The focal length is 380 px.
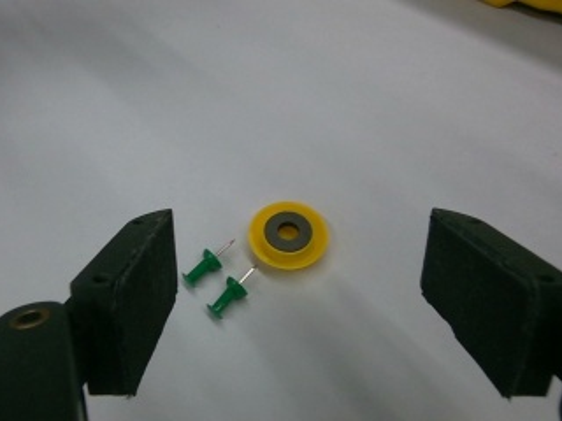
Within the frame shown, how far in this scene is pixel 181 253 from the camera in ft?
0.470

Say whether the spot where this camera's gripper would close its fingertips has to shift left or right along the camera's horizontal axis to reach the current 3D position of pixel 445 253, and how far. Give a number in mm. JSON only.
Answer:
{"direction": "right", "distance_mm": 33}

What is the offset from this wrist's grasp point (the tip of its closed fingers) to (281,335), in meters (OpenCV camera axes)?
(-0.004, 0.035, 0.014)

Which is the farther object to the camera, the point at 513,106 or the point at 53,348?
the point at 513,106

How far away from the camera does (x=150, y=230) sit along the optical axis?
0.083 m

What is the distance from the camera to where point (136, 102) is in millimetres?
192

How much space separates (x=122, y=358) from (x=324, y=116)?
15.1cm

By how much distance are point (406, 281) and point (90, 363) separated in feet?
0.353

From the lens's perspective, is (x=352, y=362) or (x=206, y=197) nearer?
(x=352, y=362)

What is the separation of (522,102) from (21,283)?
23.9cm

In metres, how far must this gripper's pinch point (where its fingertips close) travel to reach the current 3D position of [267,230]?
0.031

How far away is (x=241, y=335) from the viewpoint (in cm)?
12.6

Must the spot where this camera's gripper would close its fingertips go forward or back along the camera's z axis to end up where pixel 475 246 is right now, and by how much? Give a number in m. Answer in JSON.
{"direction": "back", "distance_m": 0.034}

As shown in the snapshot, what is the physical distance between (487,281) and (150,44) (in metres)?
0.219

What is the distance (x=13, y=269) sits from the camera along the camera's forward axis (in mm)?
137

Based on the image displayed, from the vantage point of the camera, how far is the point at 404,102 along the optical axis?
195 mm

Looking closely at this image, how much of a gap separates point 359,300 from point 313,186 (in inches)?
2.05

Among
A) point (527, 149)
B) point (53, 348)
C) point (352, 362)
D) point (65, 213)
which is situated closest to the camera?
point (53, 348)

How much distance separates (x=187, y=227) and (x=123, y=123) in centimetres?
7.1

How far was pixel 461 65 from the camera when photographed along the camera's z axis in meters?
0.214

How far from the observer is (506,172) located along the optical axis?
0.169 metres

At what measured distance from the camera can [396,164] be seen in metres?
0.171

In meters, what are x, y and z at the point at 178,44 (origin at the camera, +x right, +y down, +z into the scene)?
(-0.061, -0.098, 0.223)

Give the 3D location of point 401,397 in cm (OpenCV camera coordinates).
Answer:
(3.6, 5.7, 11.7)

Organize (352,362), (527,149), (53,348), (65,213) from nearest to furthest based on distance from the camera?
(53,348) < (352,362) < (65,213) < (527,149)

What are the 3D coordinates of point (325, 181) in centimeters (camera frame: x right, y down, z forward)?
(1.9, -1.2, 16.4)

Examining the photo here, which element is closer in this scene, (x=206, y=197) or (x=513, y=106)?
(x=206, y=197)
